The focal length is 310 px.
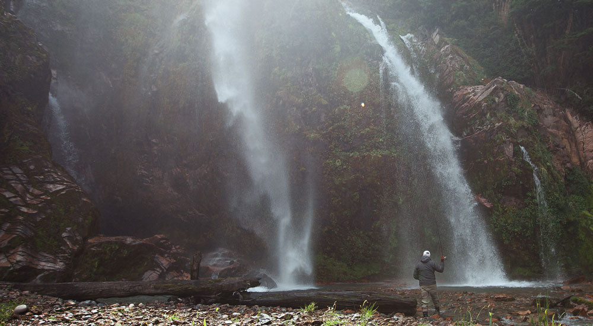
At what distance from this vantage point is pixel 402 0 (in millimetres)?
22797

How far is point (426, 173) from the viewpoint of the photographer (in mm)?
14172

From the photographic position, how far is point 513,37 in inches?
690

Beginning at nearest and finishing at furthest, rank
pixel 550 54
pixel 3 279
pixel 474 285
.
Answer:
pixel 3 279
pixel 474 285
pixel 550 54

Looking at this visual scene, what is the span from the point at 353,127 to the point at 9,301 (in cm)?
1351

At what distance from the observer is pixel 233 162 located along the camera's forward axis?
16.2m

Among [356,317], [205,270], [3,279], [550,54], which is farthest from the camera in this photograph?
[550,54]

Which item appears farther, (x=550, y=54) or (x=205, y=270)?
(x=550, y=54)

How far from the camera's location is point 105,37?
17016 millimetres

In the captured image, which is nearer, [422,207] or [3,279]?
[3,279]

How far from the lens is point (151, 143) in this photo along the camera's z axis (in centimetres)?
1639

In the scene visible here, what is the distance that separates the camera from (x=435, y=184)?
1390cm

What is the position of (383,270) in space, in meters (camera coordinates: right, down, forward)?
(3.75, 4.62, 13.43)

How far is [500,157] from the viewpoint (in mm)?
13070

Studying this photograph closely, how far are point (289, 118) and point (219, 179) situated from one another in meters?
4.85

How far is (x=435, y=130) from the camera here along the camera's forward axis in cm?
1493

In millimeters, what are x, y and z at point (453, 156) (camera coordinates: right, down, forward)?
(7176, -311, 14258)

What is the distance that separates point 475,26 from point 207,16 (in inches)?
649

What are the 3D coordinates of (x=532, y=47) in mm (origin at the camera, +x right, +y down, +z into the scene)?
(12736, -6248, 16859)

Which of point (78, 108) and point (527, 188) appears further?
point (78, 108)

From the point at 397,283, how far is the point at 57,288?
11059 mm

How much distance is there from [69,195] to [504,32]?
23.0 metres

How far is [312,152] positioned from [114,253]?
9342 millimetres
